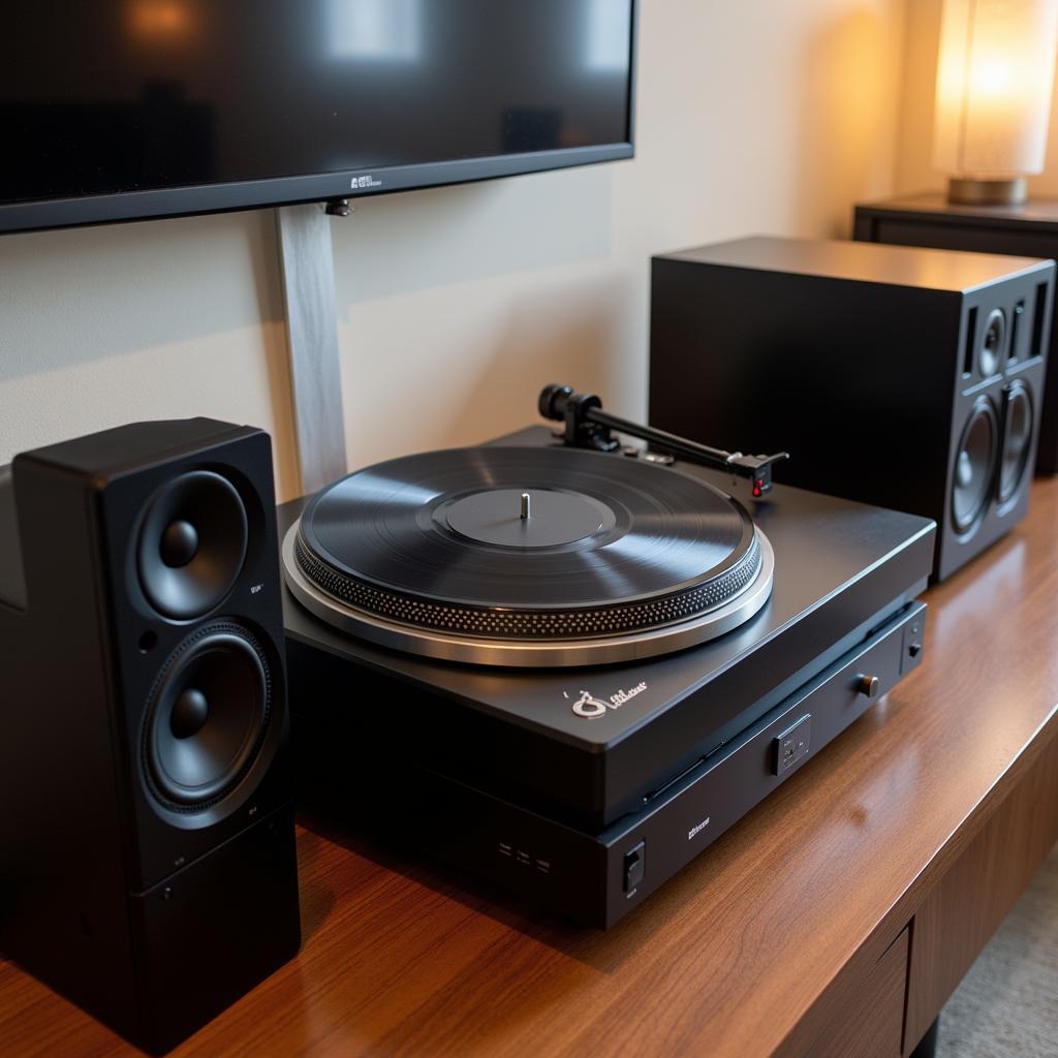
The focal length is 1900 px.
> How far away does the surface at x=256, y=223 sit from the point where this was shot, in metres? Return JSON.
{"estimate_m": 1.58}
> which one is more distant the speaker driver cone at pixel x=207, y=716 or the turntable platter at pixel x=529, y=558
Return JSON.
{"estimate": "turntable platter"}
> Could you tell me how far apart the speaker driver cone at pixel x=207, y=716 and the turntable platter at pixel x=529, y=558 really are, in metres? Return JSON.
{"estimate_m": 0.28}
> Need the closer of the surface at x=715, y=529 and the black turntable body at pixel x=602, y=722 to the camera. Return JSON.
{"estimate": "black turntable body at pixel x=602, y=722"}
> Estimate the distance from the camera to the surface at x=590, y=314. Report lengths in metres. Return JSON.
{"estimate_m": 1.98}
> How far away from the viewer does the surface at x=903, y=901 sit, in metres? Return JSON.
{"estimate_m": 1.30}
